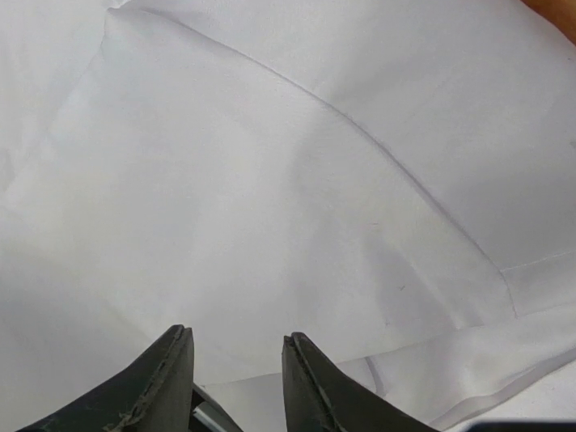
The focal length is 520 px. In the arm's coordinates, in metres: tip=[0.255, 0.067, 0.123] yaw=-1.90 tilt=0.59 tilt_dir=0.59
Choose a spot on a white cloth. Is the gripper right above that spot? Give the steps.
White cloth: pixel (273, 174)
Going straight down, the gripper lands at: (339, 220)
Gap right in the image ≈ -0.036 m
Gap up in the image ≈ 0.011 m
Image right, in the arm's axes = (cos(yaw), sin(yaw)) = (cos(-1.90), sin(-1.90)) = (-0.323, -0.946)
Image up, in the arm's axes = (-sin(yaw), cos(yaw)) = (0.946, -0.323)
Move = gap right * image right + gap up * image up = -0.036 * (-0.323, -0.946) + 0.011 * (0.946, -0.323) = (0.022, 0.031) m
New position = tip + move = (0.255, 0.067) + (0.022, 0.031) = (0.277, 0.098) m
Distance to move = sqrt(0.022^2 + 0.031^2) = 0.038 m
Lined up (within 0.02 m)? 0.038 >= 0.02, so no
